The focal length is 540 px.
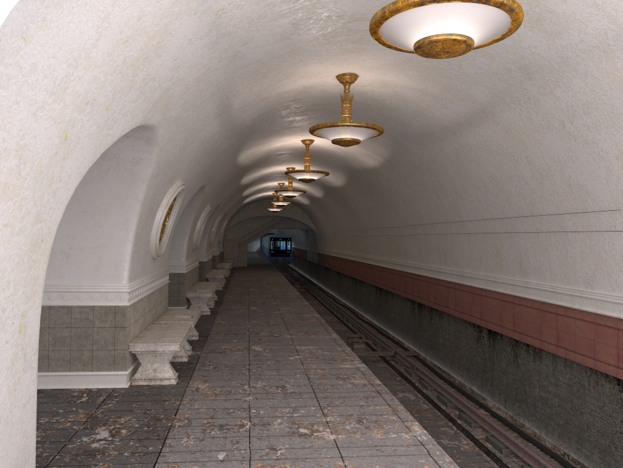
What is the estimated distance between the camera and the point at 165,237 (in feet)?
27.9

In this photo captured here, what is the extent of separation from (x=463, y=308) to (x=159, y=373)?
242 inches

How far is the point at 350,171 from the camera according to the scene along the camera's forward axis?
14.7 meters

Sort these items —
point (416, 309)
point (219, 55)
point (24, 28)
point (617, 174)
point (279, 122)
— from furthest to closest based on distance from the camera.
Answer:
point (416, 309) → point (279, 122) → point (617, 174) → point (219, 55) → point (24, 28)

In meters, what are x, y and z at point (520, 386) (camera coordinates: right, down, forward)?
(3.27, 2.38, 8.43)

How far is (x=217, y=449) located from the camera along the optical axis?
4610mm

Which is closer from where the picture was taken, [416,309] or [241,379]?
[241,379]

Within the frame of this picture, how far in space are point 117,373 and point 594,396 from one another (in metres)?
5.81

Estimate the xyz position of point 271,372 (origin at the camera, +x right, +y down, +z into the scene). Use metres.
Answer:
(-0.54, 1.86, 7.26)

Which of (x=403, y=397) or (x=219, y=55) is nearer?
(x=219, y=55)

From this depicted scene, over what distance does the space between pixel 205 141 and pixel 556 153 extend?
4634mm

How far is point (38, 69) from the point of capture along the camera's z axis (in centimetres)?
265

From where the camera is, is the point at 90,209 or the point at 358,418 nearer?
the point at 358,418

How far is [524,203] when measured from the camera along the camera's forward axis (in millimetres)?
7691

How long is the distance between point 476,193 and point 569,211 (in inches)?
94.0

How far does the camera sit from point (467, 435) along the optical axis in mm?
8225

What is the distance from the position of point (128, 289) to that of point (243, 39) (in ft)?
10.8

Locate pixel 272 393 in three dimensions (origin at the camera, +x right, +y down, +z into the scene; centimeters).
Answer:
(-45, 186, 627)

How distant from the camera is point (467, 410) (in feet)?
28.4

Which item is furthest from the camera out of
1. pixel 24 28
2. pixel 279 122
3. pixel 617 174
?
pixel 279 122

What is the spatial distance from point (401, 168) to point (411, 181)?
1.30 feet

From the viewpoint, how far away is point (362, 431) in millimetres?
5103

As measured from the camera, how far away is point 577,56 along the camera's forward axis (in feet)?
16.2
